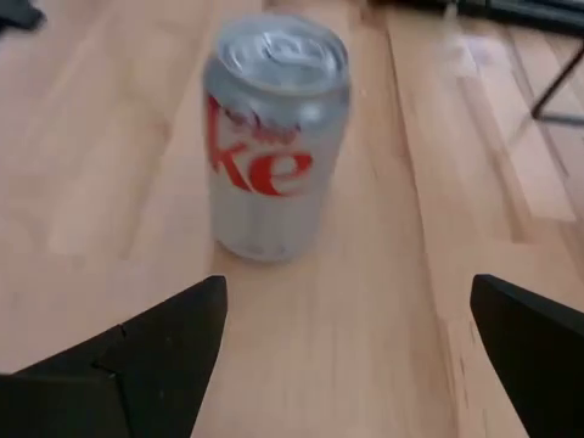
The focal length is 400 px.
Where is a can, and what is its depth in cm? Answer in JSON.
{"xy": [275, 134], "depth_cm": 15.6}
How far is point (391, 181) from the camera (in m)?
0.30
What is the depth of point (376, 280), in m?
0.25
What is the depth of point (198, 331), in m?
0.09
